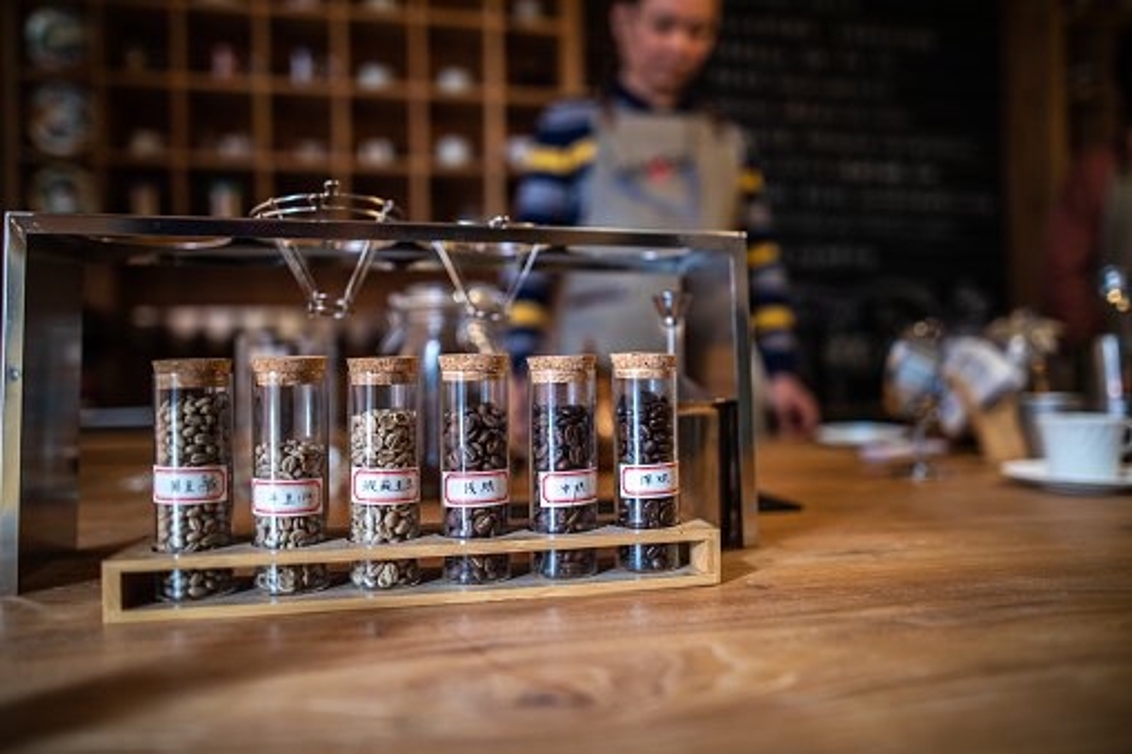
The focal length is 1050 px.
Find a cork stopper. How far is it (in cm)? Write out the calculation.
Location: (192, 372)
Endpoints: (154, 372), (230, 372)
Span in the image = 230 − 154 = 76 px
Physical span ≈ 3.3 cm
Depth = focal length × physical span ÷ span in the image = 1050 × 3.3 ÷ 76 = 45.6 cm
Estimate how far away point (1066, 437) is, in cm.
67.9
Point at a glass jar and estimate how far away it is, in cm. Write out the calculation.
Location: (192, 470)
Endpoints: (192, 359), (192, 599)
Span in the image = 599 − 359 = 240 px
Physical span ≈ 10.3 cm
Depth = focal length × physical span ÷ span in the image = 1050 × 10.3 ÷ 240 = 45.1 cm
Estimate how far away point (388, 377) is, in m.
0.466
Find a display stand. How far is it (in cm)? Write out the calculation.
Location: (250, 601)
Endpoints: (103, 592), (717, 557)
Span in the image = √((717 − 103)² + (592 − 557)²) = 615 px
Physical span ≈ 25.6 cm
Depth = focal length × physical span ÷ span in the image = 1050 × 25.6 ÷ 615 = 43.7 cm
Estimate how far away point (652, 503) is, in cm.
47.4
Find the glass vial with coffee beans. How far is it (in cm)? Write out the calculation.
Location: (290, 468)
Endpoints: (290, 356), (290, 592)
Span in the image = 592 − 356 = 236 px
Physical span ≈ 10.2 cm
Depth = focal length × physical span ÷ span in the image = 1050 × 10.2 ÷ 236 = 45.4 cm
